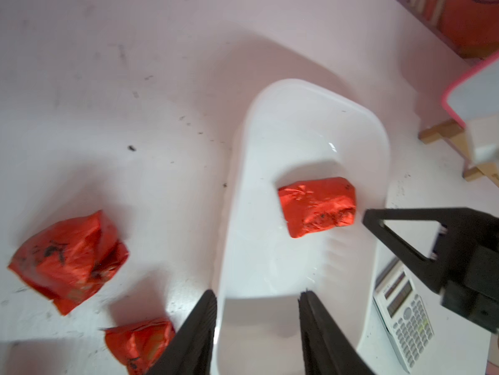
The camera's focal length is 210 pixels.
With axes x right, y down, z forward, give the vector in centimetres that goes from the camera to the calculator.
[21.9, 17.5, 31.7]

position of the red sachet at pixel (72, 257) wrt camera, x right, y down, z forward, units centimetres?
[-11.3, 4.1, 12.8]

